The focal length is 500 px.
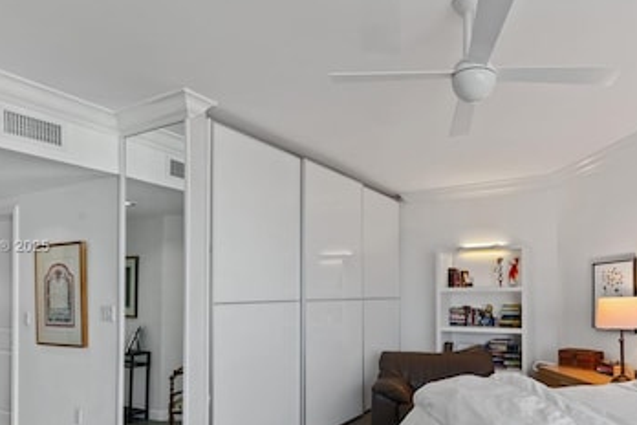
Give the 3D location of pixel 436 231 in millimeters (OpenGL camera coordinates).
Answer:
(1511, -250, -6103)

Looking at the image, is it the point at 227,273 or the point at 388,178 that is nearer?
the point at 227,273

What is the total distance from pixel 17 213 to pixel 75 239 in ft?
2.95

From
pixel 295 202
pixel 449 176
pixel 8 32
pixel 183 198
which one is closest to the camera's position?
pixel 8 32

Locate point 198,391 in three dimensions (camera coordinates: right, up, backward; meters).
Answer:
(-0.76, -1.18, -3.36)

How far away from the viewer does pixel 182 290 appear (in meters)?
3.59

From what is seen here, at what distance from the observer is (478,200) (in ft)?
19.2

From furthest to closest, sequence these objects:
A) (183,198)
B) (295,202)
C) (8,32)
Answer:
(295,202) → (183,198) → (8,32)

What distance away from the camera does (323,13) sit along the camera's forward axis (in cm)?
233

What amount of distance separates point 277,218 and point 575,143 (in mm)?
2682

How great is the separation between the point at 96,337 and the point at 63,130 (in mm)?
1504

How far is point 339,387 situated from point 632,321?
2.76 metres

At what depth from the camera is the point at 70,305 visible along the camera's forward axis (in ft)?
13.8

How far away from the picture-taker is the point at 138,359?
13.4 feet

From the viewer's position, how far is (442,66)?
2.76m

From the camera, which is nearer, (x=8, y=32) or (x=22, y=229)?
(x=8, y=32)

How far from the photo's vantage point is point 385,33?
8.03 feet

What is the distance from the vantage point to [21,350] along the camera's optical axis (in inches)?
181

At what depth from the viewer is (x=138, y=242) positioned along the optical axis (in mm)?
3982

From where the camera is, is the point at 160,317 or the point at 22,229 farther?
the point at 22,229

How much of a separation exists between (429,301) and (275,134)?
306cm

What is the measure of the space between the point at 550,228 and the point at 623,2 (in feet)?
11.9

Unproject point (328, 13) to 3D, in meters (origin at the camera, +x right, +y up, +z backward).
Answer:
(0.07, 0.88, -2.33)
